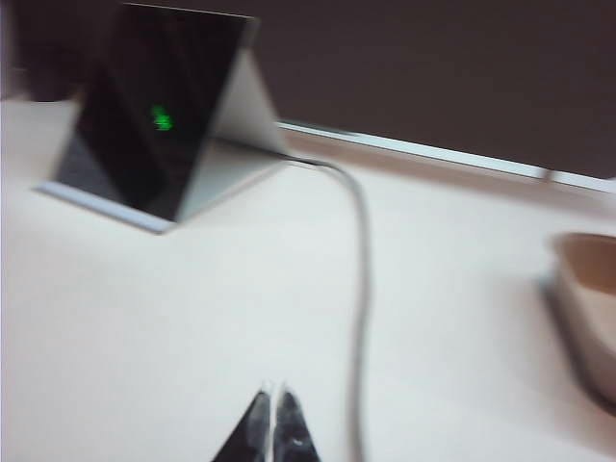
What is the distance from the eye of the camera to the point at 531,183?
61.8 cm

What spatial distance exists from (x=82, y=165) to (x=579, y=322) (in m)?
0.537

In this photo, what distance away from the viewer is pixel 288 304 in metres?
0.365

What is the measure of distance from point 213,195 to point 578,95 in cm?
48.4

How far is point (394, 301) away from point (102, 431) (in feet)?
0.765

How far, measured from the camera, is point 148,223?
0.459m

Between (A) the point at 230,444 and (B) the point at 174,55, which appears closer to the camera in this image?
(A) the point at 230,444

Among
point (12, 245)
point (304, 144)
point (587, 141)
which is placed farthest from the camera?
point (304, 144)

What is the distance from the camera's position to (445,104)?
0.658 metres

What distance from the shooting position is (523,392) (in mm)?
301

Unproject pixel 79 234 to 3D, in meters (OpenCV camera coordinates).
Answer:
(-0.233, 0.004, 0.437)

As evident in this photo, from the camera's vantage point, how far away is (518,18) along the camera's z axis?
559 mm

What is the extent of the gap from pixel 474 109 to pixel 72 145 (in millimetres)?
543

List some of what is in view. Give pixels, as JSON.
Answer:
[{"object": "long grey-white cable", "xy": [361, 290]}]

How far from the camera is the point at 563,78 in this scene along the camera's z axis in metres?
0.566

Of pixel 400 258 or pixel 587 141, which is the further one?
pixel 587 141

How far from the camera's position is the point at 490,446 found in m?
0.264

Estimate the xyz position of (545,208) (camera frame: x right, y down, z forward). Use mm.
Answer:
(288, -28, 549)
